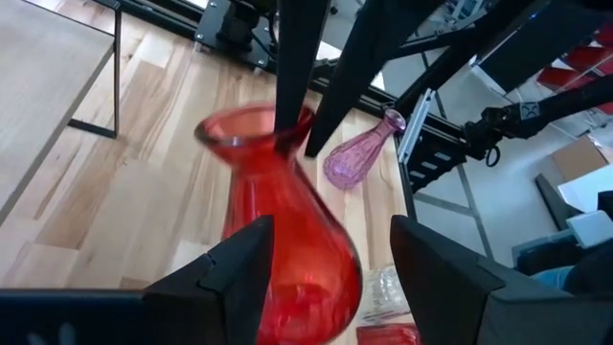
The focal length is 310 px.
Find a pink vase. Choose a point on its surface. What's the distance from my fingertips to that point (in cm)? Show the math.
Where the fingertips would meet: pixel (337, 229), depth ≈ 11.0 cm
Pink vase: pixel (359, 157), depth ≈ 48.5 cm
Forward = object depth - fingertip depth = 48.5 - 11.0 = 37.5 cm
Right of the fingertips ≈ 7.0 cm
Down from the fingertips ≈ -4.7 cm
Distance = √(forward² + right² + down²) = √(37.5² + 7.0² + (-4.7)²) = 38.4 cm
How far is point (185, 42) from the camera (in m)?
0.513
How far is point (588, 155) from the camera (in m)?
3.121
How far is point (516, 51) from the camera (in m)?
3.216
